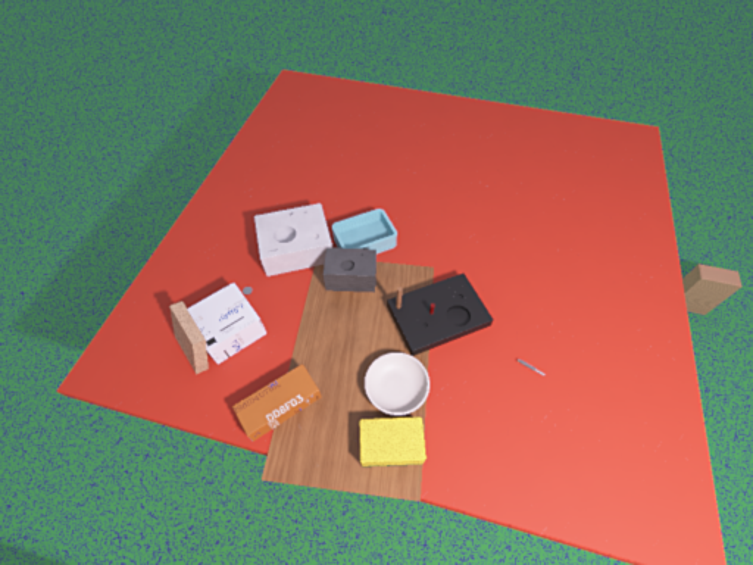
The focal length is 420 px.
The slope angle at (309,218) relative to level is 0 deg.
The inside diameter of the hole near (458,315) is 0.046 m.
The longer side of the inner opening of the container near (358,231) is 0.110 m.
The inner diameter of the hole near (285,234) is 0.046 m.
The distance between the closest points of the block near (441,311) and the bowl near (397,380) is 0.011 m.
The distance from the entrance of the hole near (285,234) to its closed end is 0.027 m.
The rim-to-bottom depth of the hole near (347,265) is 0.009 m.
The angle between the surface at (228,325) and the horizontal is 1 deg.
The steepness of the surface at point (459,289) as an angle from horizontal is 1 deg.
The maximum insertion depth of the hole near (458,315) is 0.011 m.
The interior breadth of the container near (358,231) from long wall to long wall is 0.075 m.
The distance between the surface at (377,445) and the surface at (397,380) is 0.130 m.
